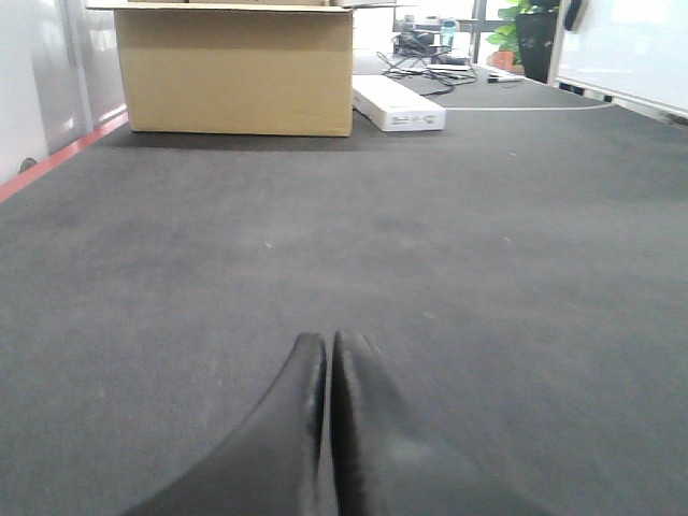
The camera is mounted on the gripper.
> From the spot at column 180, row 76, how far is the spot at column 664, row 143? In cm, please. Just the number.
97.4
> From the spot at column 577, row 80, how far is the spot at column 261, row 84? In cm, please. Just the number.
116.5
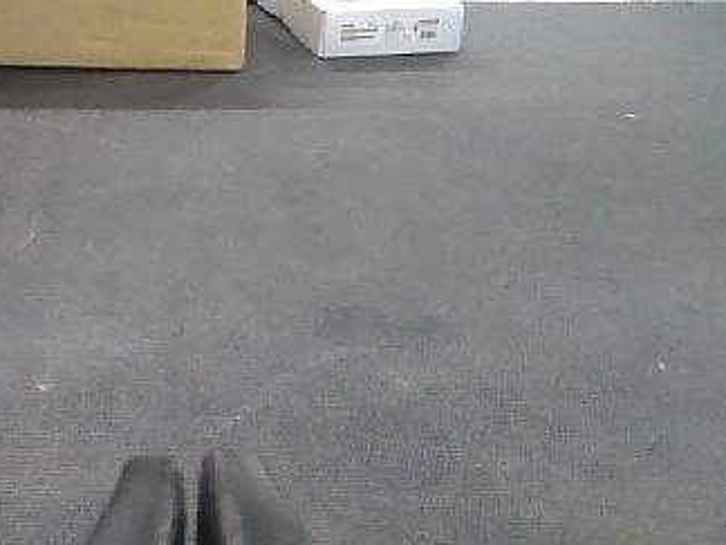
> From the spot at column 547, row 77, how far is the spot at column 164, row 315? In cm, please. Just the number.
56.8
> From the spot at column 180, row 319, how far is the spot at column 581, row 514? In cm, please. Just the number.
21.0
